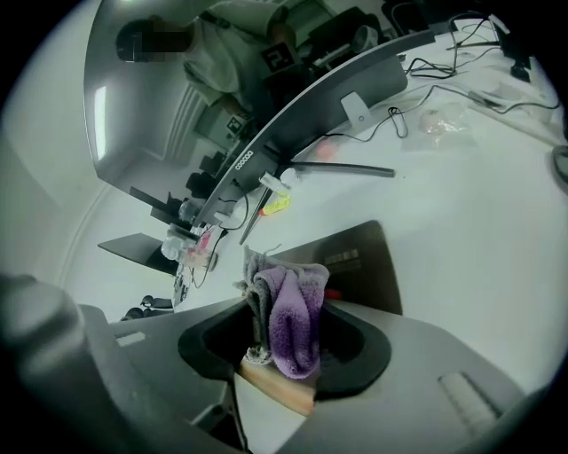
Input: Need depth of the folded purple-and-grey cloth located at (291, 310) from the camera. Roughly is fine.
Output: ~7 cm.
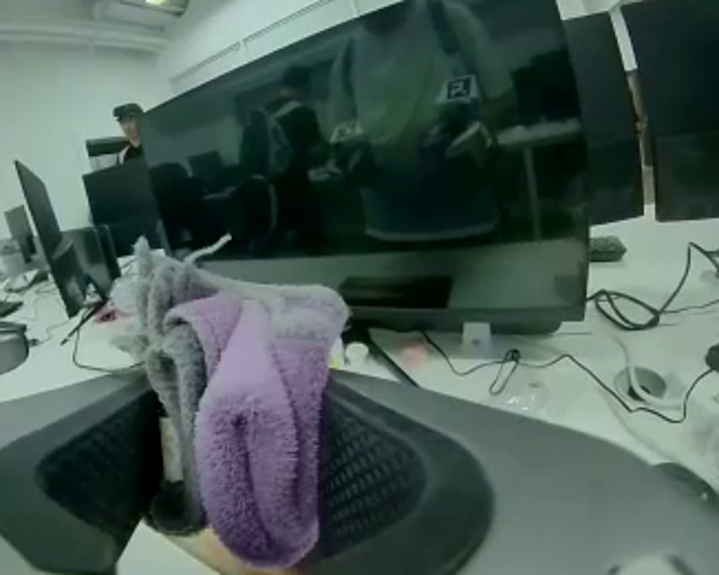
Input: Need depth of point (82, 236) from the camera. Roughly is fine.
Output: ~87 cm.
